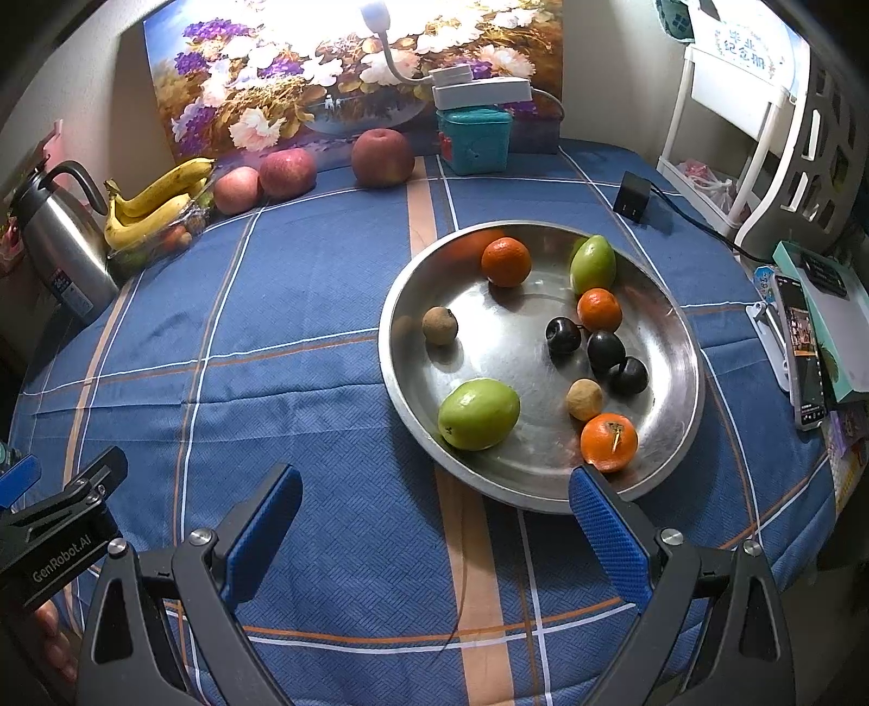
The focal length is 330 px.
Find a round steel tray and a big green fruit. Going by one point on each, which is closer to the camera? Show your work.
Round steel tray: at (502, 325), depth ~ 24.6 cm
Big green fruit: at (478, 415), depth ~ 17.1 cm
Compare the depths: 17.1 < 24.6
Closer: big green fruit
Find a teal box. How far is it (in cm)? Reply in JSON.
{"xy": [475, 136], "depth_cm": 31.4}
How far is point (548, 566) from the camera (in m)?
0.162
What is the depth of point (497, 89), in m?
0.277
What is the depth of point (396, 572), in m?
0.166
